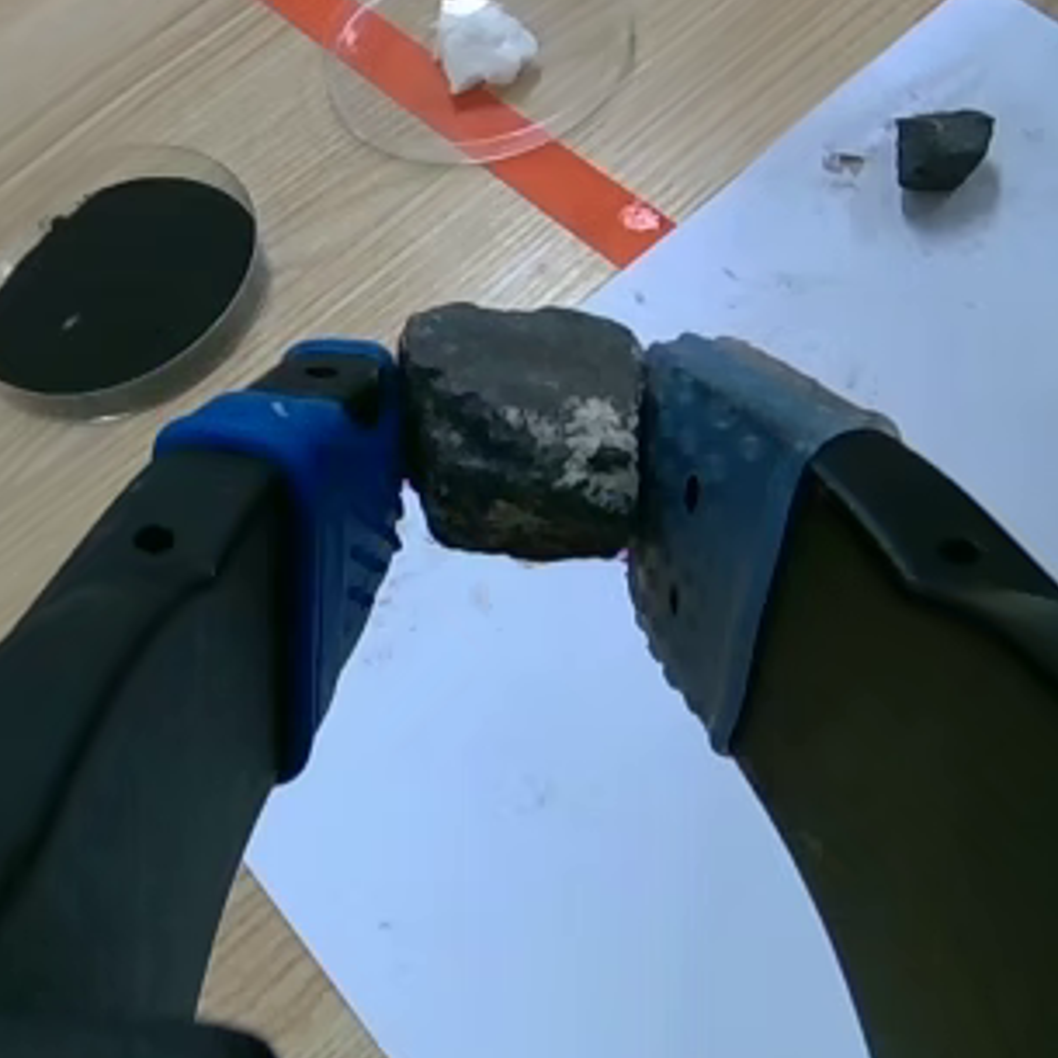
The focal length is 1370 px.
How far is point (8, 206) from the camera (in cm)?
40.5
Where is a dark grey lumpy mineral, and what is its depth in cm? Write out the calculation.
Location: (525, 428)
Endpoints: (404, 431), (640, 431)
Size in the image = 640 − 404 = 236 px
Actual size ≈ 2.4 cm
Depth = focal length × actual size ÷ size in the image = 1370 × 2.4 ÷ 236 = 13.9 cm
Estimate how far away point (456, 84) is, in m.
0.383
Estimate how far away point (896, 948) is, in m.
0.103
